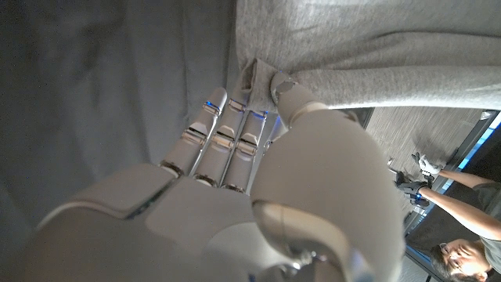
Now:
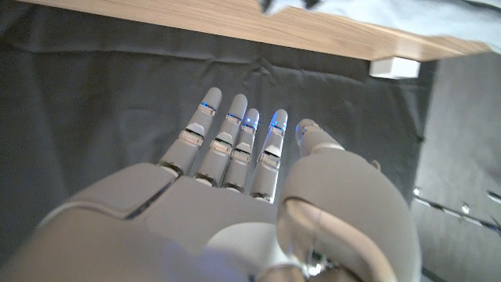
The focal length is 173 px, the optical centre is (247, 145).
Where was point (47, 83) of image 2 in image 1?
out of view
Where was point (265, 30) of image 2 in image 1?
out of view
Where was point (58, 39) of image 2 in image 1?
out of view
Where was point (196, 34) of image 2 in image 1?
out of view
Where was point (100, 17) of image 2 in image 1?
out of view
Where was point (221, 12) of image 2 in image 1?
out of view
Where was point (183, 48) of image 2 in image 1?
out of view
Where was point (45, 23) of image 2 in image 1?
out of view
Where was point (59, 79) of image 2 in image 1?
out of view
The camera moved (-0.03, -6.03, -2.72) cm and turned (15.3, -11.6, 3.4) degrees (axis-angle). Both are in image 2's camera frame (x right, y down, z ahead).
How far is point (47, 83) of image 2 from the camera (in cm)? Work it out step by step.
Same point in image 1: out of view, so can't triangulate
Depth ≈ 27.9 cm
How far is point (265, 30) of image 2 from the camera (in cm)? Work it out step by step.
Same point in image 1: out of view, so can't triangulate
Depth ≈ 29.6 cm
